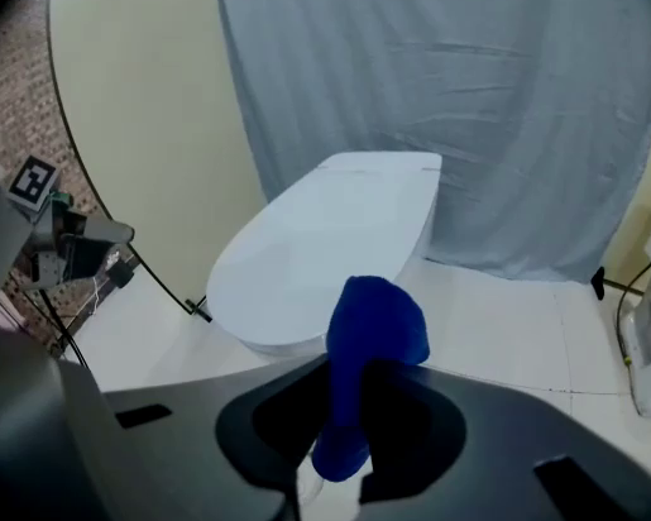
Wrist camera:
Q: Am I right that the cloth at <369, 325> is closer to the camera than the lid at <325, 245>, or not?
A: Yes.
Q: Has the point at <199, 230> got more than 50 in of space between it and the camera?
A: No.
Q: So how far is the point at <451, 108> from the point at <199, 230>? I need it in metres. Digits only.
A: 1.188
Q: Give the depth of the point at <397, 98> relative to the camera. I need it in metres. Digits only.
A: 0.527
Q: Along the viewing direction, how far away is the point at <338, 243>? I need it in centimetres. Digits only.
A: 32.0
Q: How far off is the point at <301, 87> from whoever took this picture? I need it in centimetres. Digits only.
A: 67.2
